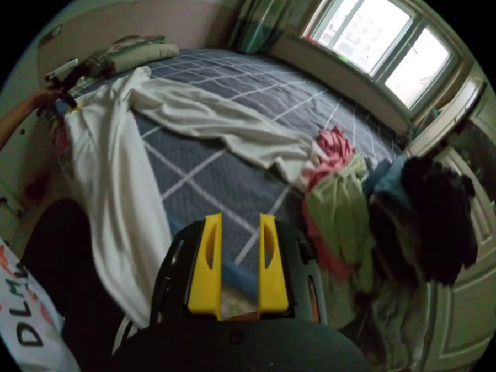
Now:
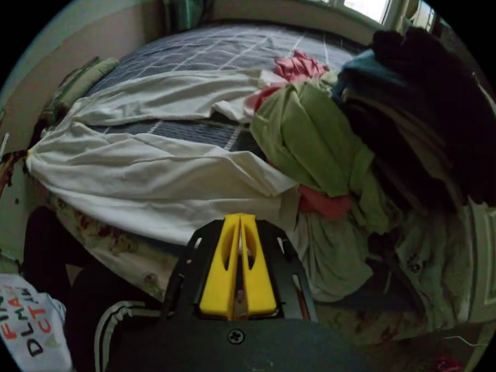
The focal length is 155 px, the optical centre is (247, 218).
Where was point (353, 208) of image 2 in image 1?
[353, 273]
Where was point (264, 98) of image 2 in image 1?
[319, 177]
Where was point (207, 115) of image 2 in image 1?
[266, 166]
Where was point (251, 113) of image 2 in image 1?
[304, 183]
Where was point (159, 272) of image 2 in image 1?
hidden
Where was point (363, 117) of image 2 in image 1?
[378, 218]
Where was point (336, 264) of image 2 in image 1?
[334, 307]
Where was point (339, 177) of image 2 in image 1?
[352, 253]
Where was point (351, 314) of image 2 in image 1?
hidden
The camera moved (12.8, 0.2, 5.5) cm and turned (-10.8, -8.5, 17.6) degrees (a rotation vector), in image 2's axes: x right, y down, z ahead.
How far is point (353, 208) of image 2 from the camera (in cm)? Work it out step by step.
Same point in image 1: (353, 273)
Lens distortion: too large to triangulate
Depth by eye ~ 18.4 cm
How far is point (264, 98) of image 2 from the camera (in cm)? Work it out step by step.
Same point in image 1: (319, 177)
Lens distortion: too large to triangulate
Depth by eye ~ 20.8 cm
